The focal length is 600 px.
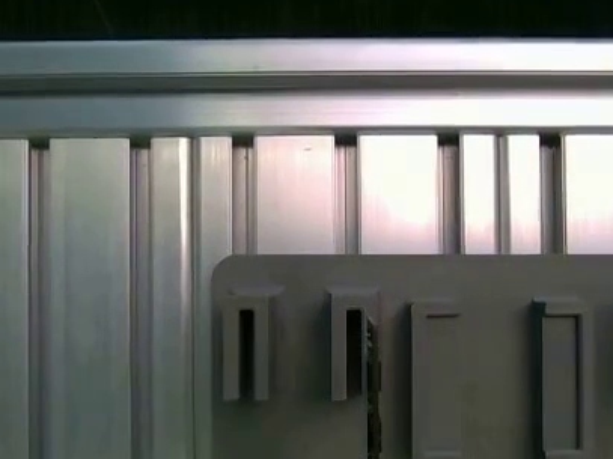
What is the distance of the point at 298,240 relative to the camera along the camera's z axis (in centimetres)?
22.8

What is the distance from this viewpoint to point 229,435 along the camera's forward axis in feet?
0.717

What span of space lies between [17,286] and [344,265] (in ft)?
0.411

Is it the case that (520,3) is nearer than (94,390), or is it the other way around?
(94,390)

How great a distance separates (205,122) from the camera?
234 millimetres

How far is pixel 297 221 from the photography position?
0.751ft

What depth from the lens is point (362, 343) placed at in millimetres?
190

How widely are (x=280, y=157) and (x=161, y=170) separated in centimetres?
4.6

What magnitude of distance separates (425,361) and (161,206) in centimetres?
11.5

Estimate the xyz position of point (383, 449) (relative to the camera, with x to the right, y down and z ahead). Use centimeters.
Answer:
(2.8, 8.1, 21.5)

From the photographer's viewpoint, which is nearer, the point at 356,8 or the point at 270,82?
the point at 270,82

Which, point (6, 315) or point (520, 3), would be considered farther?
point (520, 3)

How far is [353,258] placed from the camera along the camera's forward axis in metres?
0.221

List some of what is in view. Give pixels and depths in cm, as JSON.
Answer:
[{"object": "slotted block", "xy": [350, 345], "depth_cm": 20.2}]

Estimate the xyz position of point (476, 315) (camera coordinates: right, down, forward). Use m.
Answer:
(0.063, 0.032, 0.217)

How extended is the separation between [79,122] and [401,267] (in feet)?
0.442

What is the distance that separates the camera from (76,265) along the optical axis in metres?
0.231

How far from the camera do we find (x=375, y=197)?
229 millimetres
